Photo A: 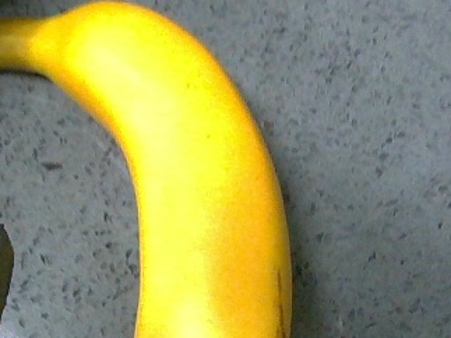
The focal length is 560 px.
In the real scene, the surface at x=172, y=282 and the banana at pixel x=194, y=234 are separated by 1.2cm, point to point.
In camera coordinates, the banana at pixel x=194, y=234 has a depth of 12.8cm.
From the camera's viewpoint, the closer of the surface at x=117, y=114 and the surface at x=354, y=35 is the surface at x=117, y=114.
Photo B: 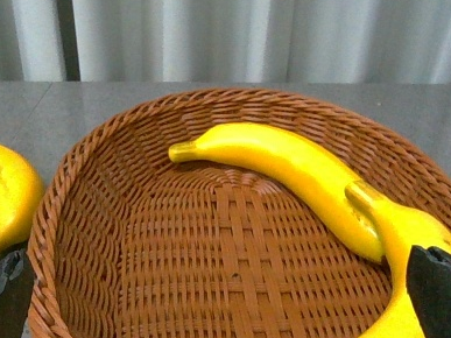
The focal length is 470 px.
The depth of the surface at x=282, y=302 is 28.7cm.
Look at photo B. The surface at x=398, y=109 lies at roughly 59.1cm from the camera.
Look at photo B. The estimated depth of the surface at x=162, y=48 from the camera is 61.7cm.
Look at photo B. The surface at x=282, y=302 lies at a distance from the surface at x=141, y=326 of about 8.6cm.
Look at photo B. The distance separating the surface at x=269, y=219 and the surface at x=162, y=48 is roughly 35.0cm.
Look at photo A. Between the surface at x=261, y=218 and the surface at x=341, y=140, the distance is 5.6cm.
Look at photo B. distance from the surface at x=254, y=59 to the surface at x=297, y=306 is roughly 42.8cm
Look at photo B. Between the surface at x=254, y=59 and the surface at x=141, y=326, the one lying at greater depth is the surface at x=254, y=59.
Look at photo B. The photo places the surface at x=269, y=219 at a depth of 35.5cm.
